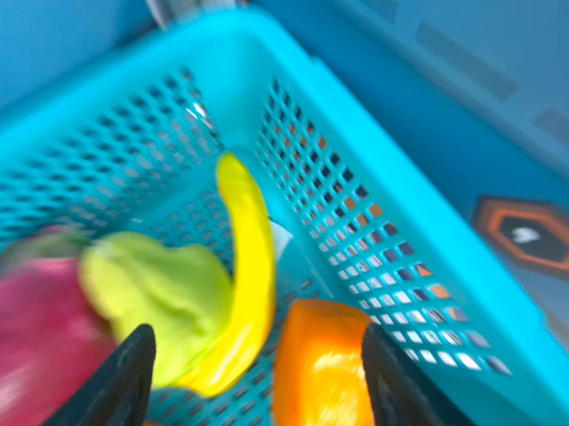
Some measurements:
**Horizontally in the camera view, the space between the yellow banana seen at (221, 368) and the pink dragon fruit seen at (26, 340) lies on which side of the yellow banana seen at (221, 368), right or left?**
left

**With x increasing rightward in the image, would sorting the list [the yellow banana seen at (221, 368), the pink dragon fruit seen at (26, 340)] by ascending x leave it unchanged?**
no

